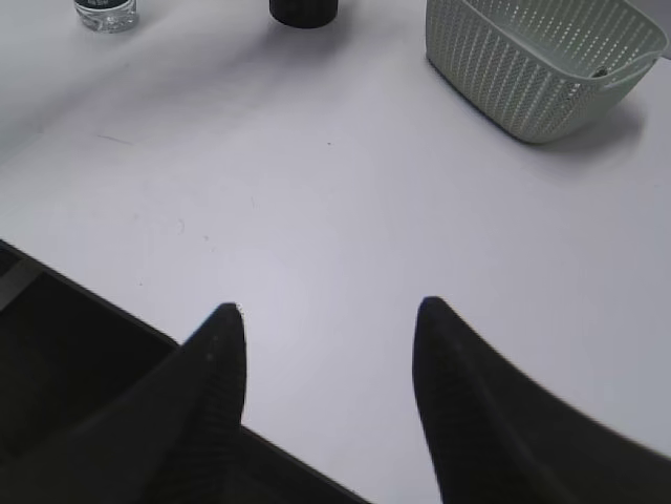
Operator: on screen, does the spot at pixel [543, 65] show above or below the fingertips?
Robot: above
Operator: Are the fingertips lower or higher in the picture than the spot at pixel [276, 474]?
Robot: higher
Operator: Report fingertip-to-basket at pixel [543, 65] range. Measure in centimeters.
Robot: 38.0
